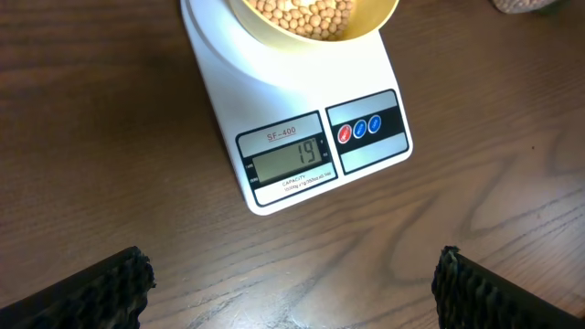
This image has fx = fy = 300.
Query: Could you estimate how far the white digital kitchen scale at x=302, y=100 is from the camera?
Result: Depth: 224 mm.
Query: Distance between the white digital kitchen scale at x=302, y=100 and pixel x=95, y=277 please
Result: My estimate is 177 mm.
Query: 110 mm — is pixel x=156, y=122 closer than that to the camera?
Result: No
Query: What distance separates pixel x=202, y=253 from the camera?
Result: 215 mm from the camera.
